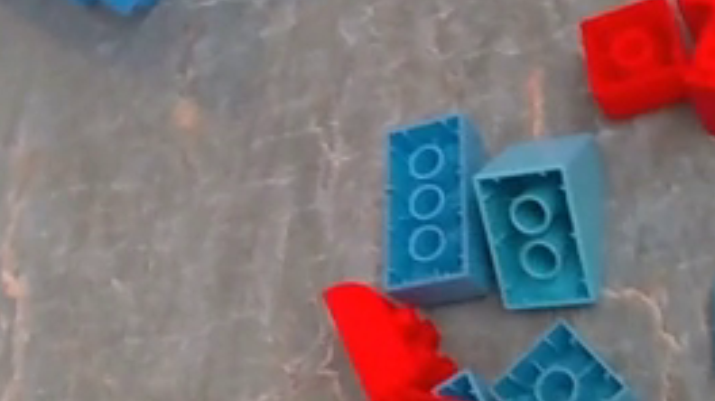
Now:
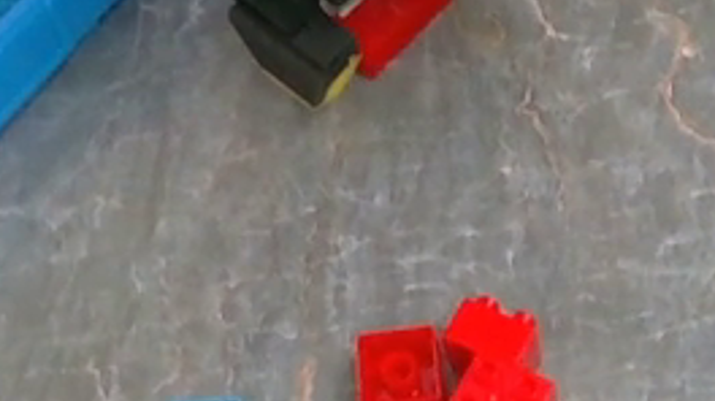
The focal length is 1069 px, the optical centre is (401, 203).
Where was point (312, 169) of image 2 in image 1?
out of view
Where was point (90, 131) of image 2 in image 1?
out of view
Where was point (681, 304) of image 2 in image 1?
out of view
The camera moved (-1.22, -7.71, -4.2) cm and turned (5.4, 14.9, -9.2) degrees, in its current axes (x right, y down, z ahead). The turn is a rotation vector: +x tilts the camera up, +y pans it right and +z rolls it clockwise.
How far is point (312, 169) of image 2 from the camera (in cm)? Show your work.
Same point in image 1: out of view, so can't triangulate
Depth ≈ 50.0 cm
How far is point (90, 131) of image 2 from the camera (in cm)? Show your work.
Same point in image 1: out of view, so can't triangulate
Depth ≈ 53.6 cm
